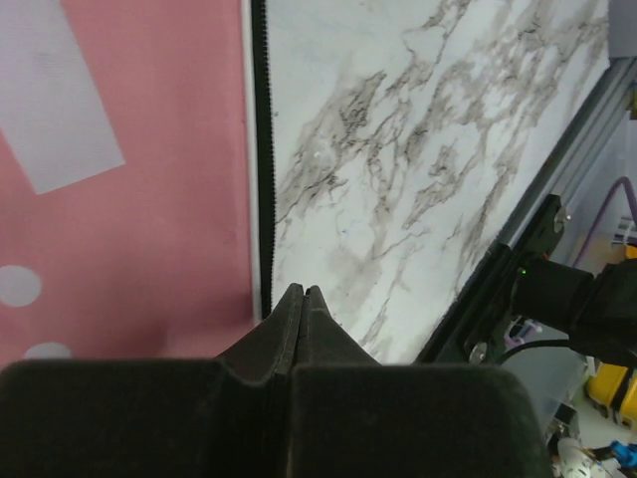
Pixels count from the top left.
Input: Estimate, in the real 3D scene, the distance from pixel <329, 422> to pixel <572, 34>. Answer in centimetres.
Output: Measured in 3D, the distance from pixel <329, 422> to pixel <572, 34> is 43.7 cm.
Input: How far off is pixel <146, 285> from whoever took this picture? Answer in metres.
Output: From where the picture was taken, pixel <146, 285> is about 0.136 m away.
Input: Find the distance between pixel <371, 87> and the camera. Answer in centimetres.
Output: Pixel <371, 87> sits 21.1 cm from the camera.
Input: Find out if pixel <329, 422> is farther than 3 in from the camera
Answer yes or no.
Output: no
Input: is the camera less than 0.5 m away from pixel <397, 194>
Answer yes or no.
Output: yes
